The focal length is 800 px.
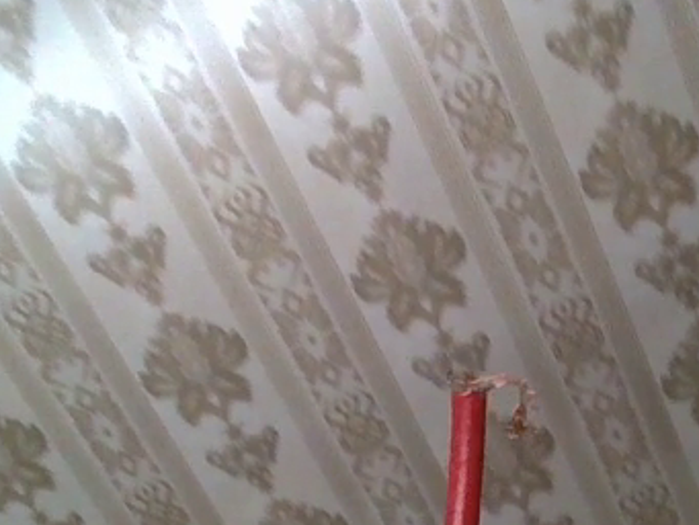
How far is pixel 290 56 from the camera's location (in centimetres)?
44.1

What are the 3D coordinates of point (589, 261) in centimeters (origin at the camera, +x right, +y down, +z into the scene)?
(13.7, -0.1, 44.9)

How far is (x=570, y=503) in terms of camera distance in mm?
482

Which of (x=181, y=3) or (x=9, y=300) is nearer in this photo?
(x=181, y=3)

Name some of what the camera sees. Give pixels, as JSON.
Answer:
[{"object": "red cable", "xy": [462, 503]}]

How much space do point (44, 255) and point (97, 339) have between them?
0.056 metres

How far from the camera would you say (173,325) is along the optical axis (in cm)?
48.1

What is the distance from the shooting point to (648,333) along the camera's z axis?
45.4cm

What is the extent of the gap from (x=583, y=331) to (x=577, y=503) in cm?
11.4

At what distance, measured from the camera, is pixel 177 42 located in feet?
1.461

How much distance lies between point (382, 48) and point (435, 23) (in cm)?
3.1

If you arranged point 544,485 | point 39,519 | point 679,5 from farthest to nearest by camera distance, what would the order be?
point 39,519 → point 544,485 → point 679,5

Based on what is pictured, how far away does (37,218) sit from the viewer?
47.3 centimetres

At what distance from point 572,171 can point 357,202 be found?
12.1cm

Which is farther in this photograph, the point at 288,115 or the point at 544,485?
the point at 544,485

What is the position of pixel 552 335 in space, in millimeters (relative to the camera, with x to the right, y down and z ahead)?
(120, 43, 461)

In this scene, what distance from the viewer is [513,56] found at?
0.430 m

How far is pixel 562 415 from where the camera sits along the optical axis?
1.543ft
